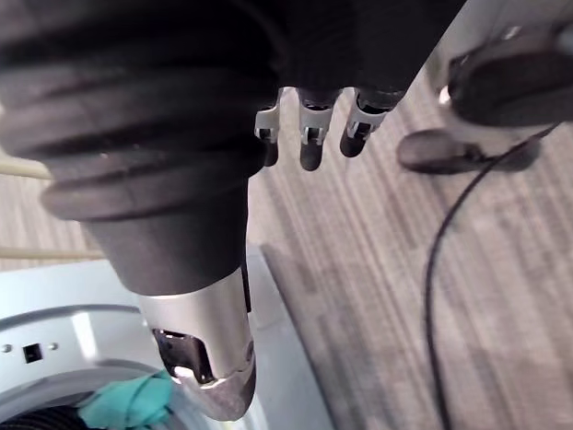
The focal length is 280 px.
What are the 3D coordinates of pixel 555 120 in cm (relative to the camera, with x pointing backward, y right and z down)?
(-17.9, 16.9, -6.0)

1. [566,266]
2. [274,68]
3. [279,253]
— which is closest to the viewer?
[274,68]

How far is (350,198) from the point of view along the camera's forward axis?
54.8 cm

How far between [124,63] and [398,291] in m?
0.542

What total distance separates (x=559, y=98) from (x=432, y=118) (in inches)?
13.71

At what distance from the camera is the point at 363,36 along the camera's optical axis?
0.068 metres

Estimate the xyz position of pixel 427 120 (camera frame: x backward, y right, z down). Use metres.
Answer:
(-0.484, 0.238, -0.160)

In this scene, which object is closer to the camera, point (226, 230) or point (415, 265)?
point (226, 230)

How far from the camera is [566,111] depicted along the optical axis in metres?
0.168

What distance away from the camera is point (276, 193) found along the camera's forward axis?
627 mm

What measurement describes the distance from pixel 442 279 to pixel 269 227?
0.353 metres

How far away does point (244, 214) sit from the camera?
7.2 cm

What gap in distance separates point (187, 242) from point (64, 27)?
4.0 cm

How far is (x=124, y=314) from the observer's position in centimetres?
33.0

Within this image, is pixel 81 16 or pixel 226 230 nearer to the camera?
pixel 81 16

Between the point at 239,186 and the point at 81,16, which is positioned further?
the point at 239,186

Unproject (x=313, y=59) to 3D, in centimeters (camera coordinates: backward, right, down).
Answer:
(-7.2, 0.7, -3.9)

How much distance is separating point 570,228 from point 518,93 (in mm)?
367

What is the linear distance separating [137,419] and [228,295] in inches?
13.72

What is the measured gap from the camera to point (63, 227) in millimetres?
1085

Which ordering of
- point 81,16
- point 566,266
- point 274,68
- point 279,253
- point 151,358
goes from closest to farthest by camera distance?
point 81,16
point 274,68
point 151,358
point 566,266
point 279,253

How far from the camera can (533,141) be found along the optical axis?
420 mm

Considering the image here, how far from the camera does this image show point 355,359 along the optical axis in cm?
54.3
